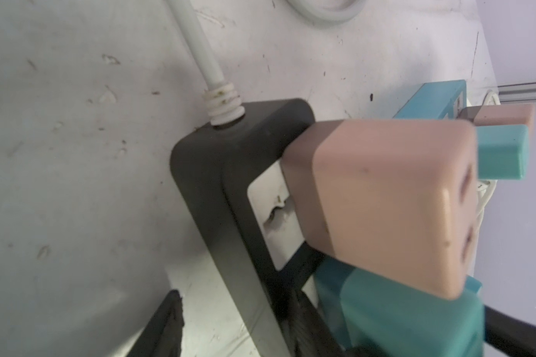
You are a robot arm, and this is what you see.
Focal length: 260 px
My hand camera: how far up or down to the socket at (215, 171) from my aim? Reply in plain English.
In tool coordinates, the vertical delta from the gripper's pointing axis to the socket at (215, 171) is 5.0 cm up.
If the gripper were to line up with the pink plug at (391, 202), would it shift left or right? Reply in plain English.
The pink plug at (391, 202) lies to the gripper's right.
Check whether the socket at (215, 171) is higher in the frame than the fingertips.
Yes.
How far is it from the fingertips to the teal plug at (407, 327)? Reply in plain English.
From the end effector fingertips to the teal plug at (407, 327) it is 5.4 cm.
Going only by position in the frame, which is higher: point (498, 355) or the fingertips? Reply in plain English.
In the frame, the fingertips appear higher than point (498, 355).
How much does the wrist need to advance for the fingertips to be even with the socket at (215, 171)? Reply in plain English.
Along the gripper's pointing direction, the socket at (215, 171) lies ahead of the fingertips by 0.5 cm.
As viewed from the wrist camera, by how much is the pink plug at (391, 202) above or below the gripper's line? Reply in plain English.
In the wrist camera image, the vertical offset of the pink plug at (391, 202) from the gripper's pointing line is 5.0 cm up.
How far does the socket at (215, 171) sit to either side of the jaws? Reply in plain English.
The lateral shift required before the jaws line up with the socket at (215, 171) is 0.6 cm left.
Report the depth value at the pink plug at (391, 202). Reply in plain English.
Looking through the camera, the pink plug at (391, 202) is about 6.4 cm away.
